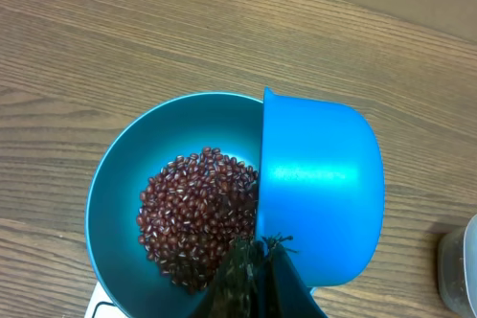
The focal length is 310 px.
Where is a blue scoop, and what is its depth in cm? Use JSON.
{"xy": [322, 185], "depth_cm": 10.5}
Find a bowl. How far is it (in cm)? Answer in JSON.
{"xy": [463, 287], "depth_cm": 27.8}
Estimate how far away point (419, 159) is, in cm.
37.2
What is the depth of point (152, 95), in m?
0.332
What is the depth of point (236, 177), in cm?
26.6
